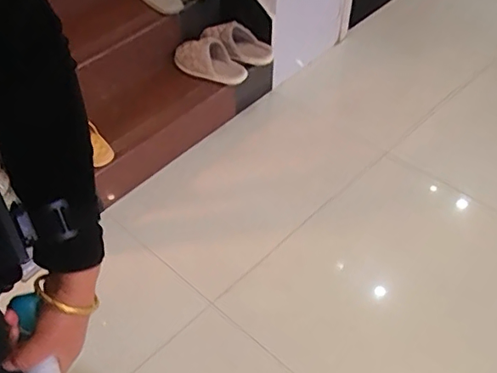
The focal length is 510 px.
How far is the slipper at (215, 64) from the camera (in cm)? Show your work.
Edges: (173, 54), (247, 73)
True size across the line of sight ≈ 26.6 cm
Size in pixels = √((247 - 173)² + (73 - 54)²) = 76 px
Distance from the camera = focal length · true size / size in pixels = 510 · 26.6 / 76 = 178.5 cm
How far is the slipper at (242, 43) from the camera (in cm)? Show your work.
Edges: (214, 25), (269, 64)
True size across the line of sight ≈ 23.4 cm
Size in pixels = √((269 - 214)² + (64 - 25)²) = 67 px
Distance from the camera = focal length · true size / size in pixels = 510 · 23.4 / 67 = 178.1 cm
